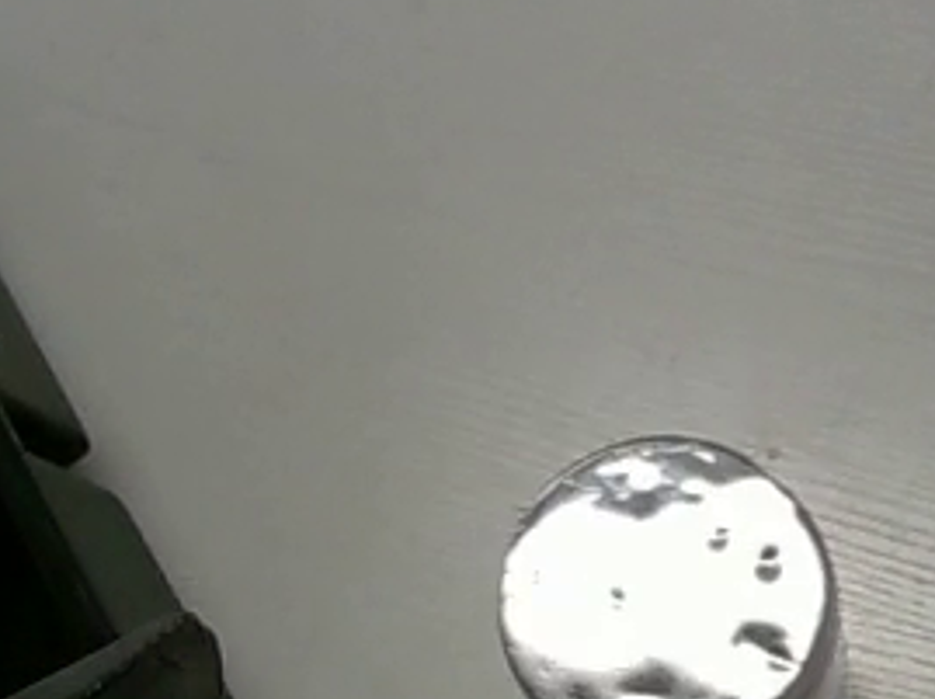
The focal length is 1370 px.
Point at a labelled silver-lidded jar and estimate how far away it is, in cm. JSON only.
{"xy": [676, 599], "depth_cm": 23.0}
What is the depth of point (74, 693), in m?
0.113
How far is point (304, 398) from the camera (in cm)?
42.1
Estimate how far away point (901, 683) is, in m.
0.366
